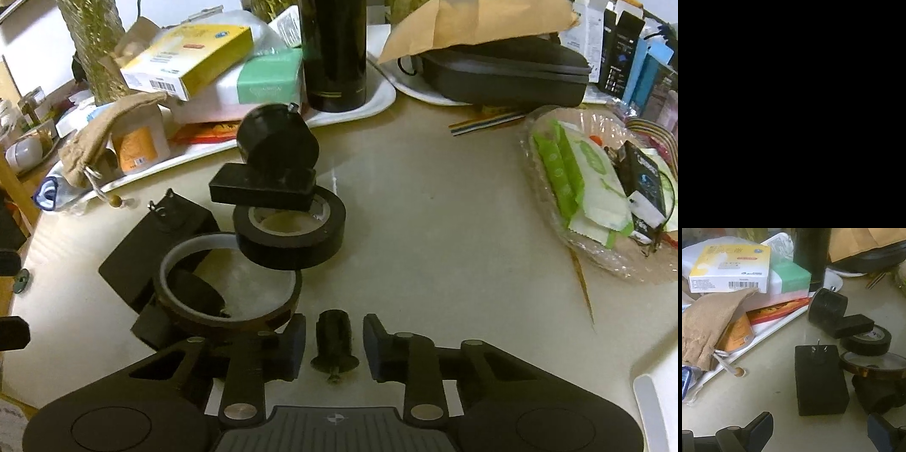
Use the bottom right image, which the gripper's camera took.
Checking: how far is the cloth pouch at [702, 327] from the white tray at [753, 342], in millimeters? around 74 mm
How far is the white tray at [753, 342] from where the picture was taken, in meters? around 0.280 m
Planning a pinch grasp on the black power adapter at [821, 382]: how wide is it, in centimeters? around 5.4 cm
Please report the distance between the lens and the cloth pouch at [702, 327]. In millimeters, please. around 221 mm
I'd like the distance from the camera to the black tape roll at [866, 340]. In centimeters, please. around 29.0 cm
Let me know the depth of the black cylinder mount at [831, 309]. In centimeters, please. around 30.3 cm
